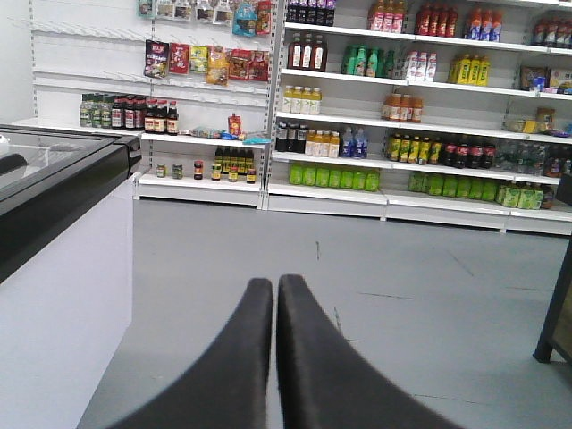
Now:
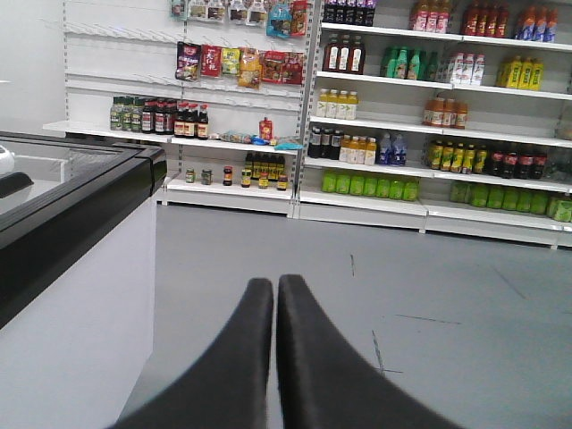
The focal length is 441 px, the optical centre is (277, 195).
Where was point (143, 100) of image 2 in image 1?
[112, 97]
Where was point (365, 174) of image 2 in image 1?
[329, 167]
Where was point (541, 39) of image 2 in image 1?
[487, 39]
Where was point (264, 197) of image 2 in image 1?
[234, 189]
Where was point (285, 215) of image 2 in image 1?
[254, 207]
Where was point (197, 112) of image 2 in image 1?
[167, 108]
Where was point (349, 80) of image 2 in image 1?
[312, 78]
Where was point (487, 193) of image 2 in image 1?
[442, 182]
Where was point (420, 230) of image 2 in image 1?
[381, 218]
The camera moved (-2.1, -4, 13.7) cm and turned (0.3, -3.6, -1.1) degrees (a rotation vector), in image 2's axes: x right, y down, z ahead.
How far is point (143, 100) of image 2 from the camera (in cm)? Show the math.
In image 1: (112, 97)
Lens distortion: small
With the camera's turn undone = (112, 97) rotated by (-0.3, 3.6, 1.1) degrees = (145, 99)
Disparity in x = 145 - 143 = 2 px, too small to triangulate
Depth: about 313.3 cm
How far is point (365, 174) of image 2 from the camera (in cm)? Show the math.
In image 1: (329, 167)
Lens distortion: small
With the camera's turn undone = (329, 167) rotated by (-0.3, 3.6, 1.1) degrees = (358, 170)
Disparity in x = 358 - 365 = -7 px, too small to triangulate
Depth: about 312.9 cm
